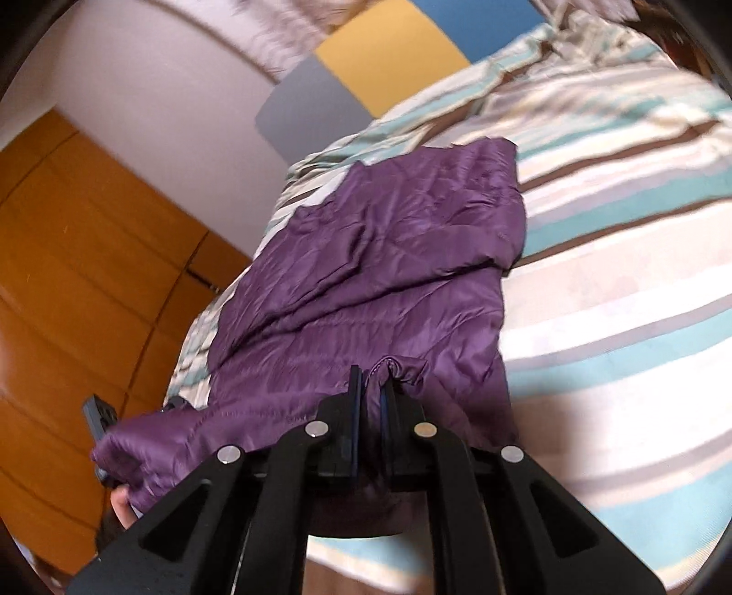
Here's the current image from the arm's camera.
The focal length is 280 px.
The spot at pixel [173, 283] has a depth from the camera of 141 centimeters.
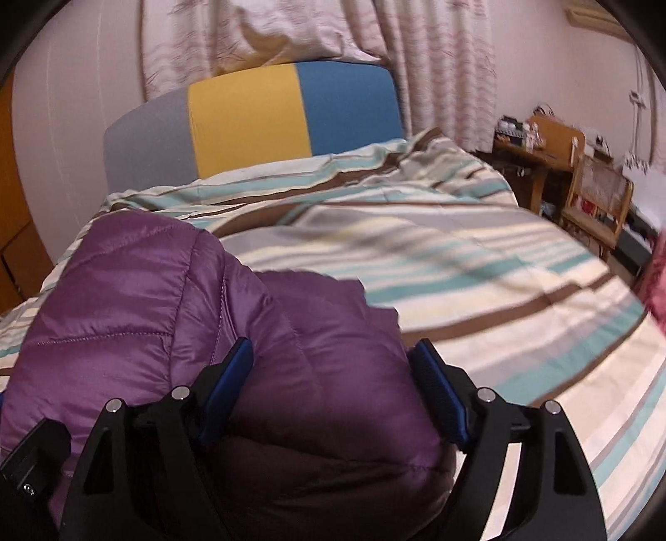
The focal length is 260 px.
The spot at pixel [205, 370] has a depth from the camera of 8 centimeters.
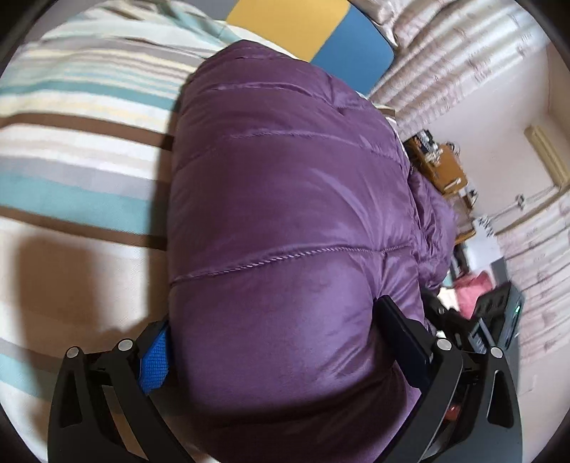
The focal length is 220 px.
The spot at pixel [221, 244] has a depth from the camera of 9 centimeters.
